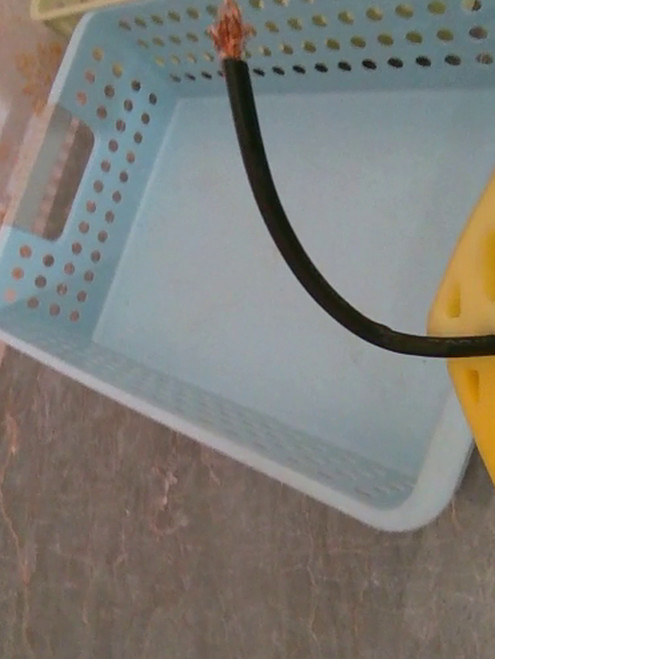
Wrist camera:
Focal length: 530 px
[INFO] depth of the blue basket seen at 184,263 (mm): 345
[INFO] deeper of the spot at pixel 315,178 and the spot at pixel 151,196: spot at pixel 151,196
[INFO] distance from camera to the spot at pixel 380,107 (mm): 289
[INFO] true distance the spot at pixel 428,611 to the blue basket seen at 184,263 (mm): 240
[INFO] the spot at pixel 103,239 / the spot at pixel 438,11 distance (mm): 245
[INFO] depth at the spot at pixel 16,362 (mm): 433
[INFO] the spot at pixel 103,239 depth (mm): 372
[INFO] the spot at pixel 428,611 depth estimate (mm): 217
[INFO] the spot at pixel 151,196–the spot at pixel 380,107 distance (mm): 171
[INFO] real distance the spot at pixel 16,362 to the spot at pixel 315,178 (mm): 286
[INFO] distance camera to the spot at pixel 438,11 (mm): 225
